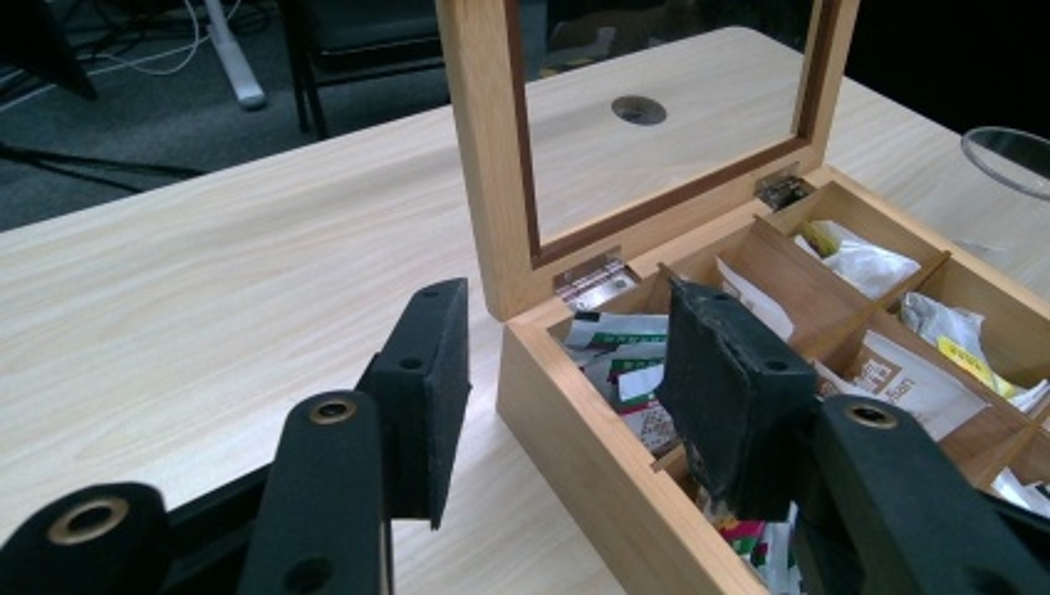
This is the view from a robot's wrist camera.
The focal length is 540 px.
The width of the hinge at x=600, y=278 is 0.018 meters.
